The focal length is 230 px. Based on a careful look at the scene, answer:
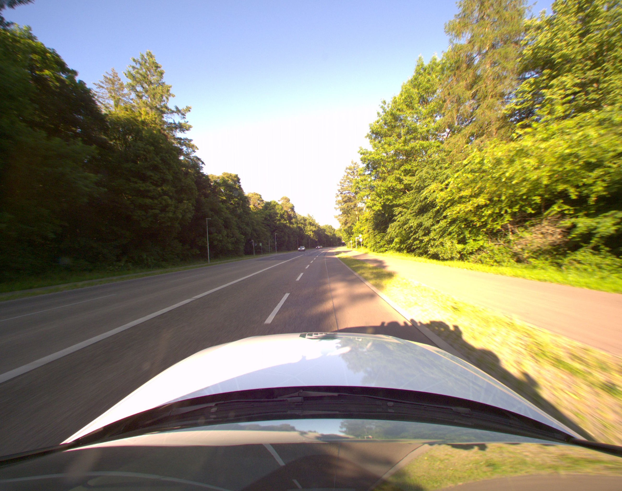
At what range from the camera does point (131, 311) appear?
588 cm

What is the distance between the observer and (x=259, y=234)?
6044 cm

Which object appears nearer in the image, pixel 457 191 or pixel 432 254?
pixel 457 191

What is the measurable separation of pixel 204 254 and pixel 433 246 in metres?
24.2

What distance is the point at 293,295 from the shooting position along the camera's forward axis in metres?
7.50

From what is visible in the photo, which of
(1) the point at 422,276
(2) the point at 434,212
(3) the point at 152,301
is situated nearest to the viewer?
(3) the point at 152,301

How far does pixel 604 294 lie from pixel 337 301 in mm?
6815

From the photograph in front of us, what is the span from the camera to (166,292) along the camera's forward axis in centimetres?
838

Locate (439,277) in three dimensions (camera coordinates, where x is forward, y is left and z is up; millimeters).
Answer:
(9984, -5305, -1434)

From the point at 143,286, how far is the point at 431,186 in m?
17.1

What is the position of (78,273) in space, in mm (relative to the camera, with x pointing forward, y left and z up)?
(15306, 15575, -1926)

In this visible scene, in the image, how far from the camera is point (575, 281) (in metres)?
7.27

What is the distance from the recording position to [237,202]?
44252 millimetres

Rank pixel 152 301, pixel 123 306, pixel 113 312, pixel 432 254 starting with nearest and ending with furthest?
pixel 113 312
pixel 123 306
pixel 152 301
pixel 432 254

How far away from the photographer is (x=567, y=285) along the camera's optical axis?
7.13 metres

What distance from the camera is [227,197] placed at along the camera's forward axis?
44017mm

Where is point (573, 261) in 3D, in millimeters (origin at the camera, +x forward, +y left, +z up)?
(8957, -9926, -669)

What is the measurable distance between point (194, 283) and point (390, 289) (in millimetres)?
8519

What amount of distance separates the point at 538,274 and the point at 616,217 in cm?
273

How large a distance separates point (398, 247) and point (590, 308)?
2649 cm

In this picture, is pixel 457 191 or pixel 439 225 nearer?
pixel 457 191

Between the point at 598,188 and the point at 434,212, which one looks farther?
the point at 434,212

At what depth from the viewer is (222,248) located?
1445 inches
